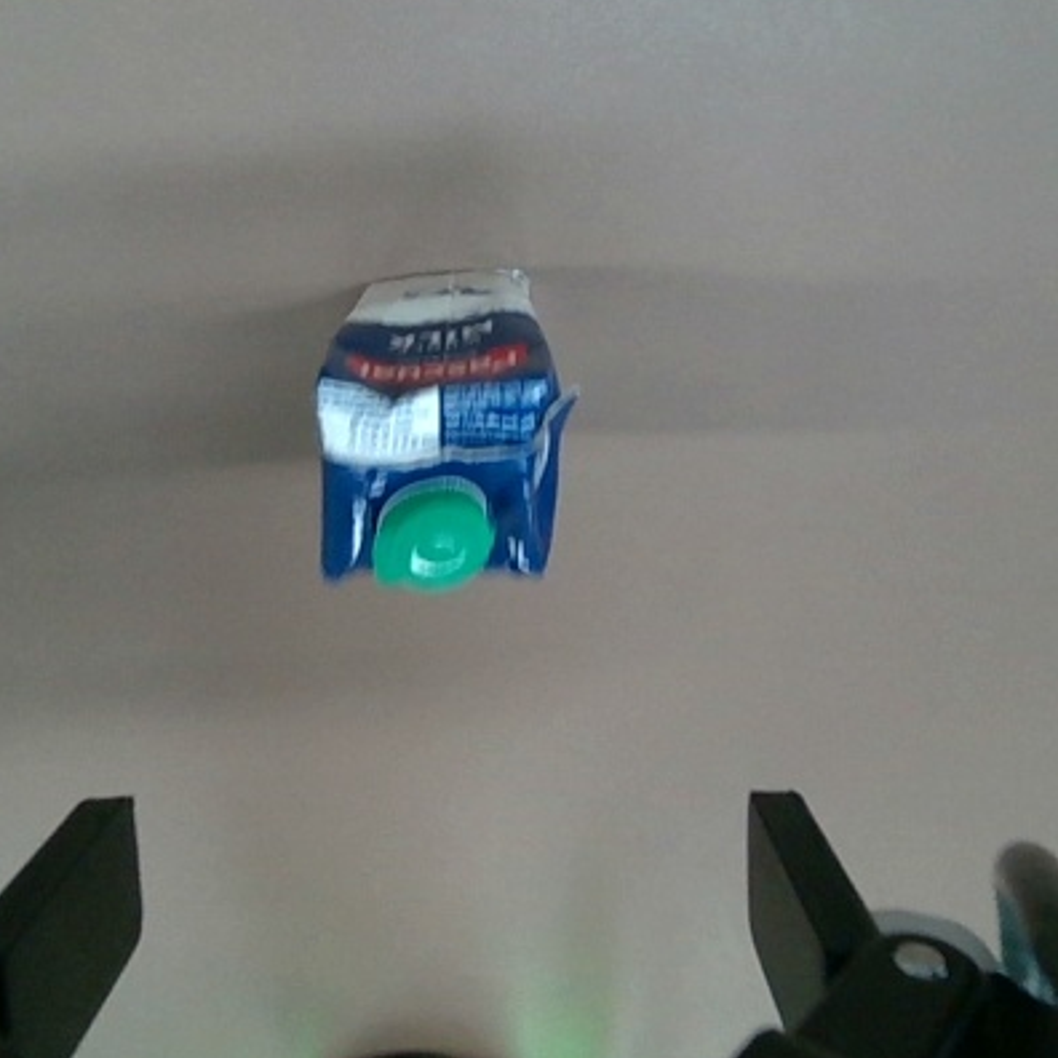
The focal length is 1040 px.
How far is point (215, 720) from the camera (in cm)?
56.4
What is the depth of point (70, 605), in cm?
53.9
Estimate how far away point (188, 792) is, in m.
0.58
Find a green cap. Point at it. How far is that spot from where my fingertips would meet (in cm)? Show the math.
Where the fingertips would meet: at (443, 810), depth ≈ 16.4 cm
Green cap: at (436, 524), depth ≈ 29.3 cm
Ahead = object depth - fingertip depth = 29.3 - 16.4 = 12.9 cm
Right of the fingertips ≈ -1.0 cm
Down from the fingertips ≈ -3.4 cm
Total distance = sqrt(ahead^2 + right^2 + down^2) = sqrt(12.9^2 + (-1.0)^2 + (-3.4)^2) = 13.4 cm
